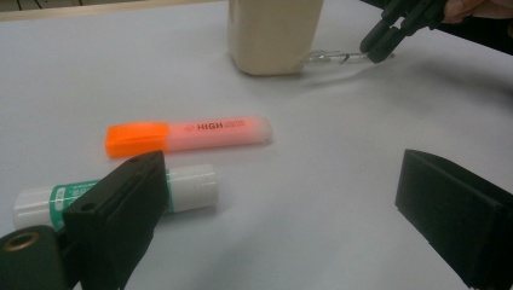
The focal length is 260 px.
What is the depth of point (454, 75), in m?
0.37
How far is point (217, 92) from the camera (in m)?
0.26
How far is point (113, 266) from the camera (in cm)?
6.0
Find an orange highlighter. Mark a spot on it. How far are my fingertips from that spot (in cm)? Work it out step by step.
Where the fingertips would meet: at (279, 162), depth ≈ 11.4 cm
Orange highlighter: at (134, 138), depth ≈ 18.3 cm
Ahead = object depth − fingertip depth = 18.3 − 11.4 = 6.9 cm
Right of the fingertips ≈ -9.5 cm
Down from the fingertips ≈ -1.2 cm
Distance = √(ahead² + right² + down²) = √(6.9² + (-9.5)² + (-1.2)²) = 11.8 cm
